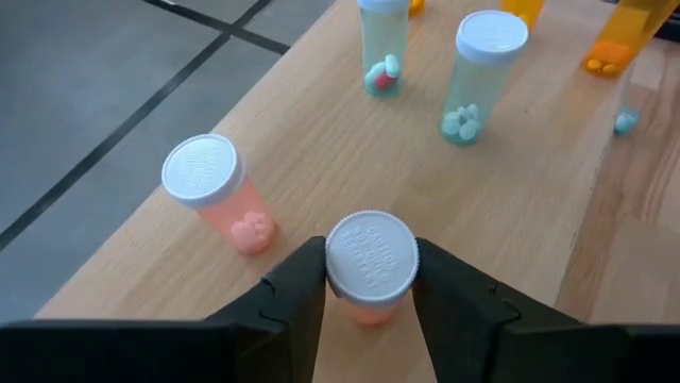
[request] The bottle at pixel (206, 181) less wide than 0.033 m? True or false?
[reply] True.
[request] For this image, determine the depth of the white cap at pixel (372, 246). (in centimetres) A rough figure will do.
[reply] It's about 10 cm away.
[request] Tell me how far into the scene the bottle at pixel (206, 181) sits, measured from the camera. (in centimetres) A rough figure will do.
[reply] Estimated at 11 cm.
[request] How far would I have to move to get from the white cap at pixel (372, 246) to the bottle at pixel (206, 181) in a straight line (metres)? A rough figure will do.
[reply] Straight line: 0.06 m.
